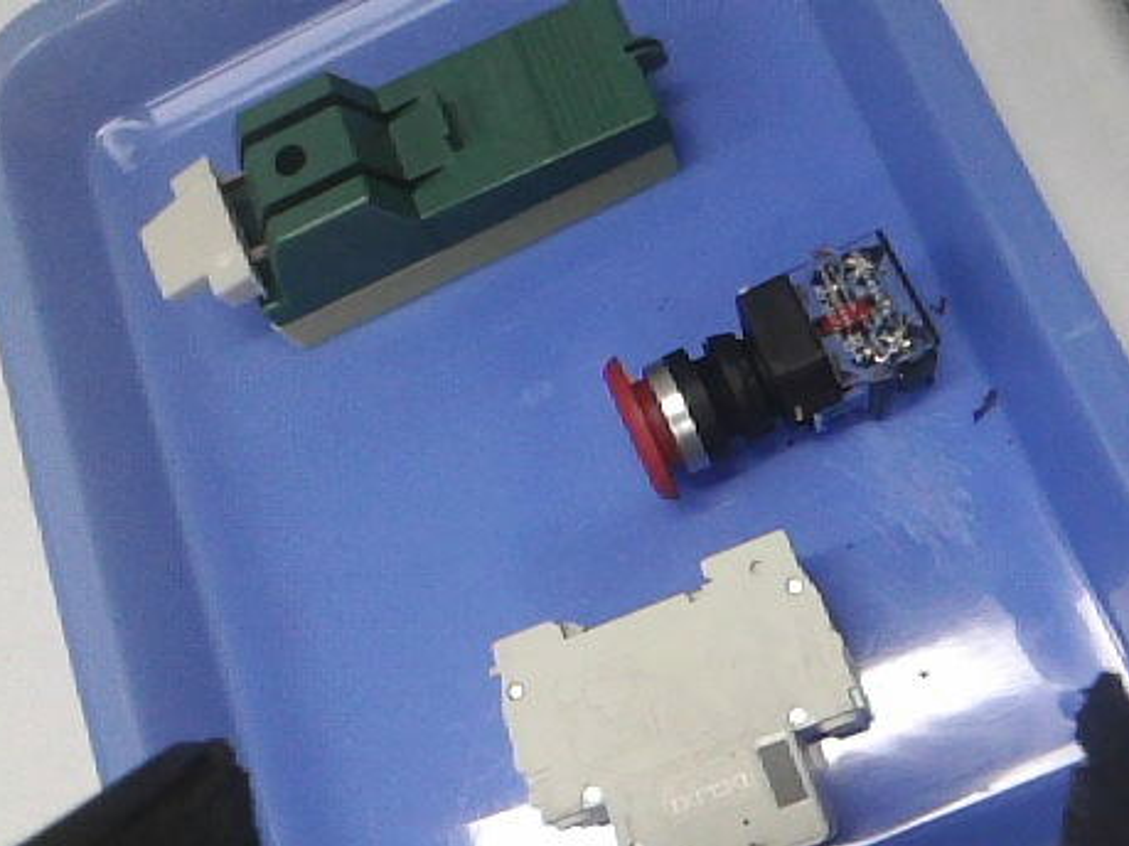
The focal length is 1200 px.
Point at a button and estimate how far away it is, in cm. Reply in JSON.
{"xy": [768, 375], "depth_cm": 28.2}
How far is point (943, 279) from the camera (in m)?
0.306
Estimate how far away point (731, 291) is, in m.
0.321
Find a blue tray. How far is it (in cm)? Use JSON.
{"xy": [70, 370], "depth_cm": 33.6}
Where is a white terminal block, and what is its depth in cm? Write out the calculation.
Position in the image: (680, 714)
Opposite edges: (528, 799), (858, 668)
Size in pixels = sqrt((858 - 528)**2 + (799 - 668)**2) = 355 px
Actual size ~ 7.8 cm
Distance from the camera = focal length * actual size / size in pixels = 1200 * 7.8 / 355 = 26.4 cm
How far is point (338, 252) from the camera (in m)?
0.309
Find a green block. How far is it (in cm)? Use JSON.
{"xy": [424, 161], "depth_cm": 31.3}
